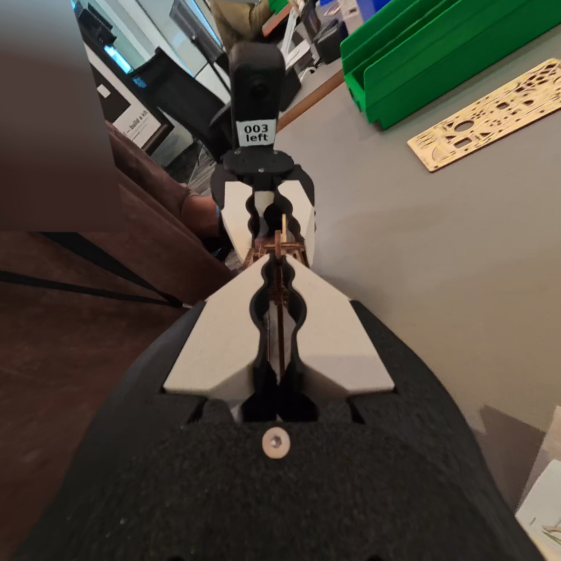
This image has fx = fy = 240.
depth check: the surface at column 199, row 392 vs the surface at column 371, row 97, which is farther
surface at column 371, row 97
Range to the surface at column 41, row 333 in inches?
7.1
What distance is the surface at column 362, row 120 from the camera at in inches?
18.3
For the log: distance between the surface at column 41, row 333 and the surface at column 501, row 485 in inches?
13.3
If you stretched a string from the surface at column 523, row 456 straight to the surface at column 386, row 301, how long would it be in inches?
5.7
